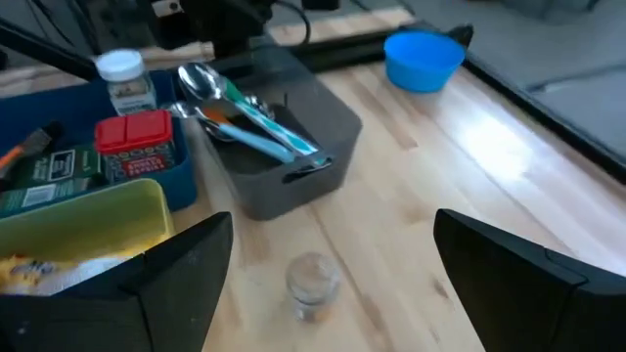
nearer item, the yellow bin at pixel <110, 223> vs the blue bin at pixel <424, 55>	the yellow bin
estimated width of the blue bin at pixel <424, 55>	11.1 cm
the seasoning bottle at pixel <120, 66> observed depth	33.1 cm
